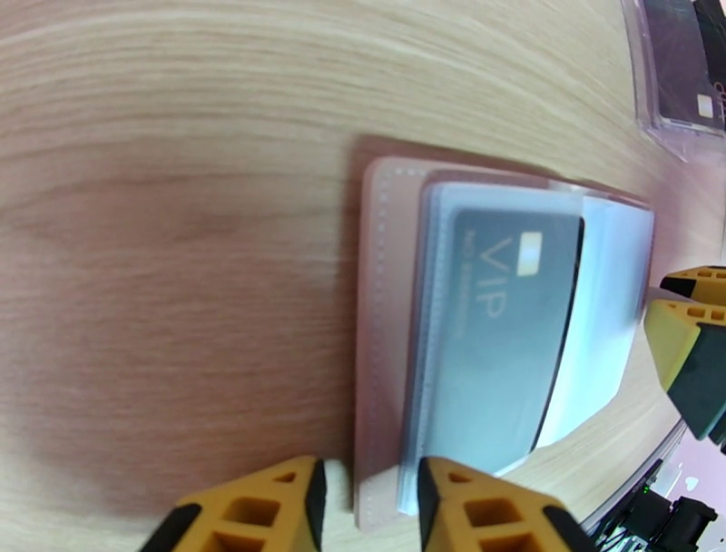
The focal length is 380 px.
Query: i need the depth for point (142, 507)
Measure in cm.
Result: approximately 7.2cm
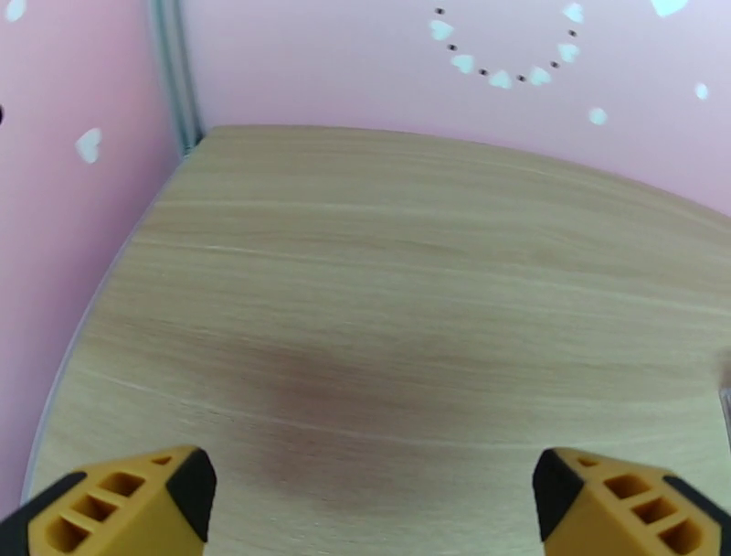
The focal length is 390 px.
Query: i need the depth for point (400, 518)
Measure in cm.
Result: approximately 17.9cm
